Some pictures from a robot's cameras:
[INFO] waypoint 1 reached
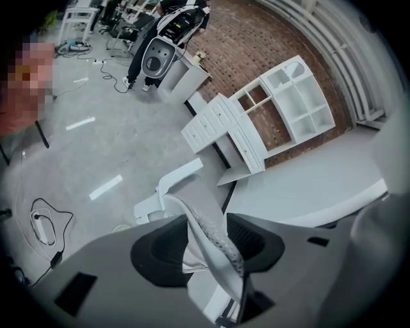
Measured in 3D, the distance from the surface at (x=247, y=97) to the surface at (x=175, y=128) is 3.9 ft.
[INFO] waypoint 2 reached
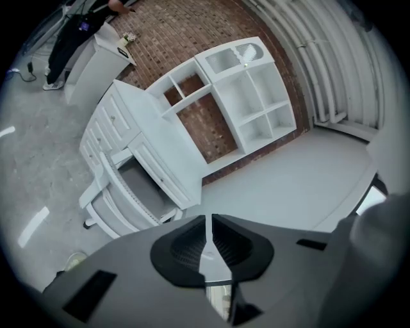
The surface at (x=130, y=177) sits 3.2 ft from the camera.
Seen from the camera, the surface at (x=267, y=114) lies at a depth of 2.4 ft.
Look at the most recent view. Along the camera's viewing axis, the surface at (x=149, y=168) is 1.8 ft out.
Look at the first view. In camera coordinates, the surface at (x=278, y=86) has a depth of 2.6 ft.
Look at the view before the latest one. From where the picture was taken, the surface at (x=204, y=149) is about 5.2 ft away.
